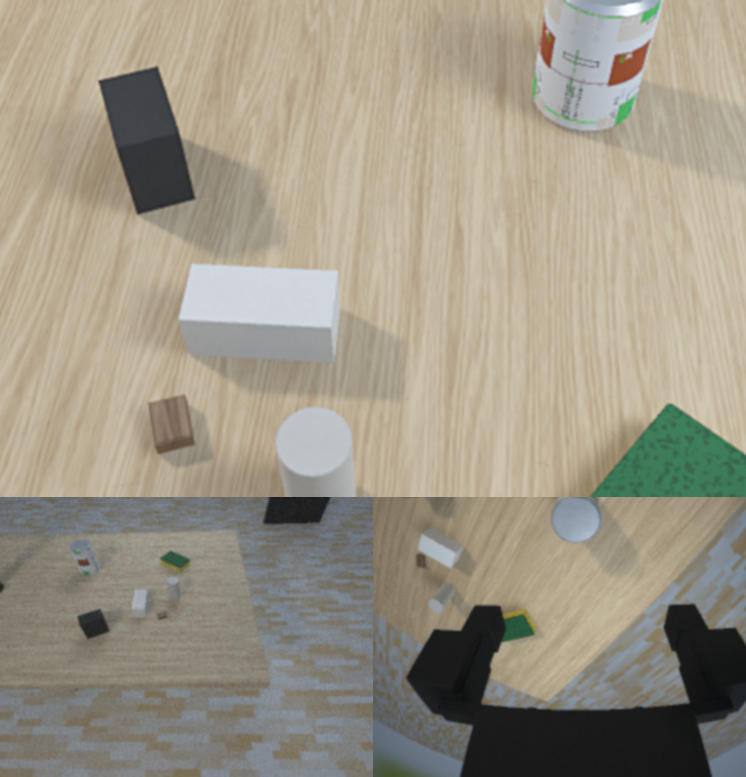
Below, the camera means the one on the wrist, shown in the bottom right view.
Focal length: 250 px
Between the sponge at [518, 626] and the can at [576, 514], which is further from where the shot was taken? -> In terms of distance to the camera, between the can at [576, 514] and the sponge at [518, 626] the larger belongs to the sponge.
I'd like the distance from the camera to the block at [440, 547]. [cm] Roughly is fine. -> The block at [440, 547] lies at roughly 44 centimetres from the camera.
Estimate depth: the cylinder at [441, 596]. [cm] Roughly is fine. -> The estimated depth of the cylinder at [441, 596] from the camera is 50 centimetres.
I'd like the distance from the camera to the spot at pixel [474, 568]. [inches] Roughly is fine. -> From the viewpoint of this photo, the spot at pixel [474, 568] is 20 inches away.
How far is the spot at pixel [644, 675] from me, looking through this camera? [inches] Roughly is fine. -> The spot at pixel [644, 675] sits 74 inches from the camera.
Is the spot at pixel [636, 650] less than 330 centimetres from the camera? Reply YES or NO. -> YES
